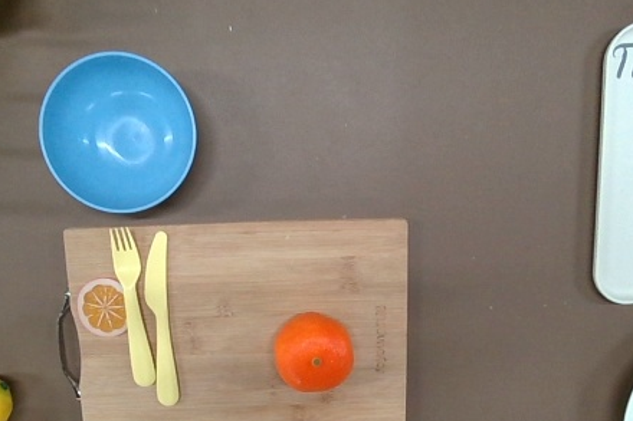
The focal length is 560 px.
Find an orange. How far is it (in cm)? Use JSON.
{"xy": [315, 357], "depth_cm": 49.4}
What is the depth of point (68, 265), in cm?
53.5
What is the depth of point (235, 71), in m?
0.51
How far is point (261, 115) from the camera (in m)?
0.52
